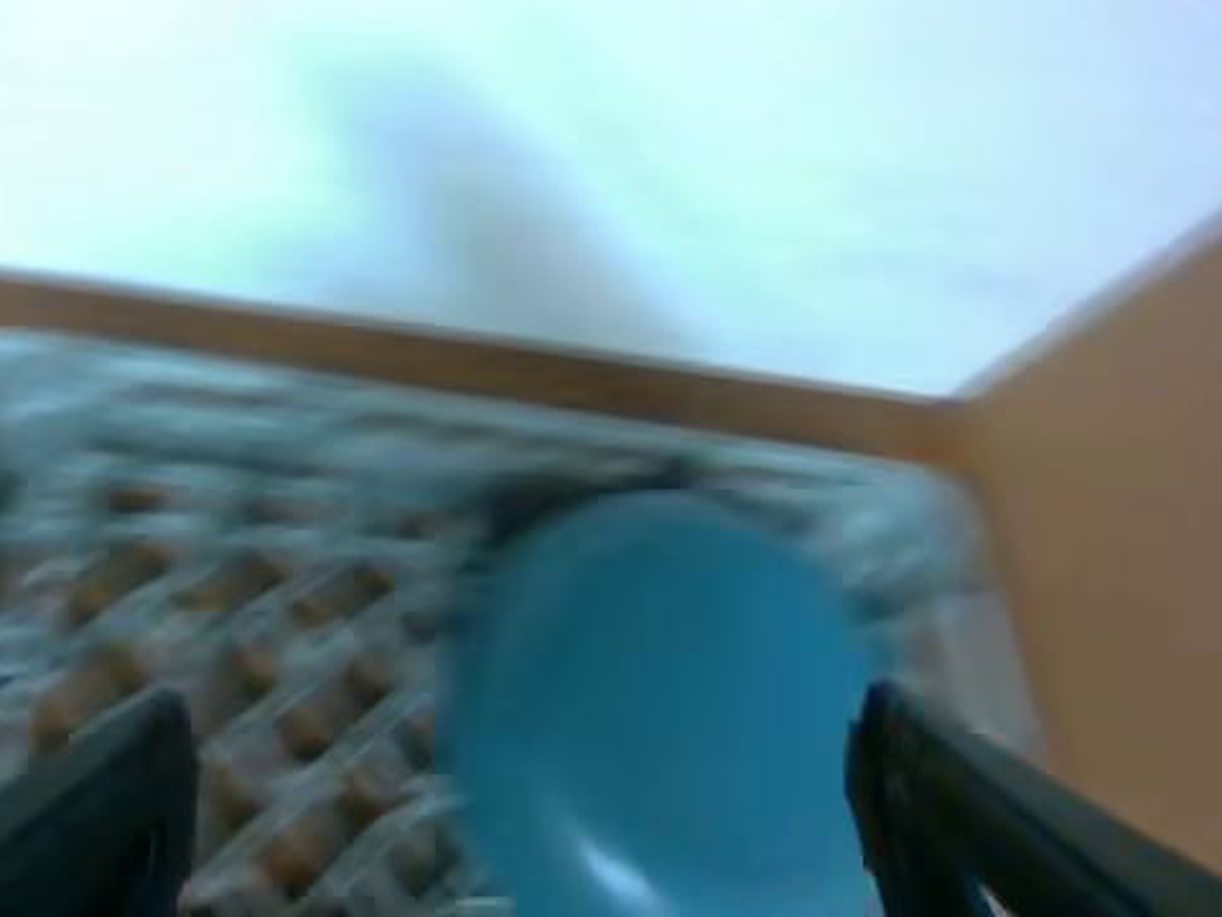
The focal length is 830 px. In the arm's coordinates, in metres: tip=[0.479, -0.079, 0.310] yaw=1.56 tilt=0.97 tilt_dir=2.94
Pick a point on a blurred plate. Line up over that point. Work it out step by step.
Blurred plate: at (683, 676)
Going straight down, the gripper lands at: (328, 874)
Error right in the image: about 0.129 m
Error up in the image: about 0.071 m
Image right, in the arm's axes = (cos(yaw), sin(yaw)) = (cos(1.56), sin(1.56)) = (0.011, 1.000)
Image up, in the arm's axes = (-sin(yaw), cos(yaw)) = (-1.000, 0.011)
Move = error right * image right + error up * image up = 0.129 * (0.011, 1.000) + 0.071 * (-1.000, 0.011) = (-0.070, 0.130) m
Goal = tip + move = (0.479, -0.079) + (-0.070, 0.130) = (0.409, 0.051) m
Distance to move = sqrt((-0.070)^2 + 0.130^2) = 0.148 m
Already lined up (within 0.02 m)? 0.148 >= 0.02, so no
